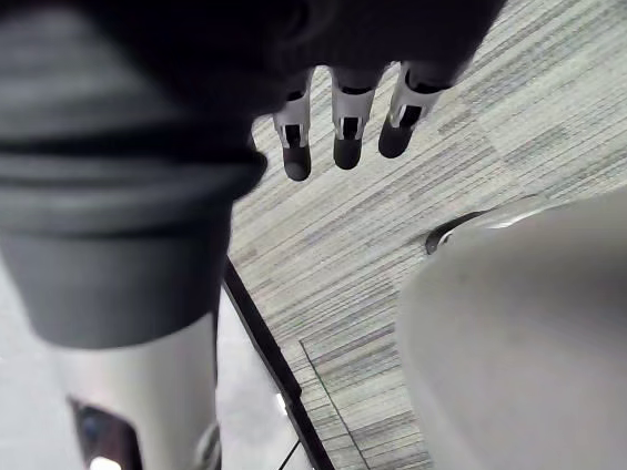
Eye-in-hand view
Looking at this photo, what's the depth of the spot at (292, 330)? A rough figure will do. 70 cm
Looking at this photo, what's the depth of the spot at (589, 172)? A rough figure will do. 52 cm
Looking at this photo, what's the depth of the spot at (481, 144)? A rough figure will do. 57 cm
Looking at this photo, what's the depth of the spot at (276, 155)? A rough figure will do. 69 cm
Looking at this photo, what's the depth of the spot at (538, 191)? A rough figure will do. 54 cm
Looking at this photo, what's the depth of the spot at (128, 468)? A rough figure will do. 7 cm
